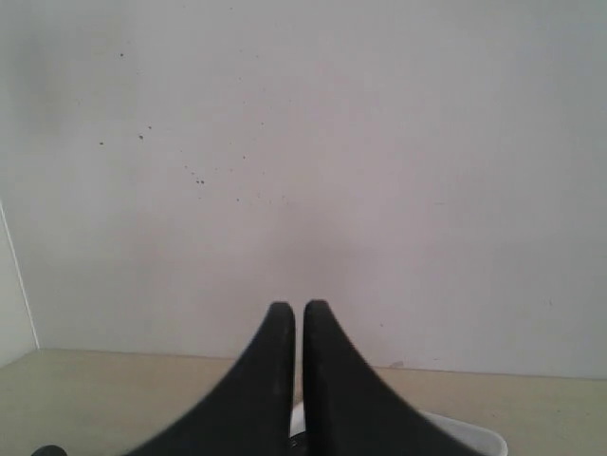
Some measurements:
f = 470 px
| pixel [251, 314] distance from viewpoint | 78cm. |
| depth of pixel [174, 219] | 78cm. |
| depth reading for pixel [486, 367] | 66cm. |
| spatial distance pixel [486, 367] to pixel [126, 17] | 72cm. |
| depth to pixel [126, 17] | 70cm. |
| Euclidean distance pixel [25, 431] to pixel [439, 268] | 64cm. |
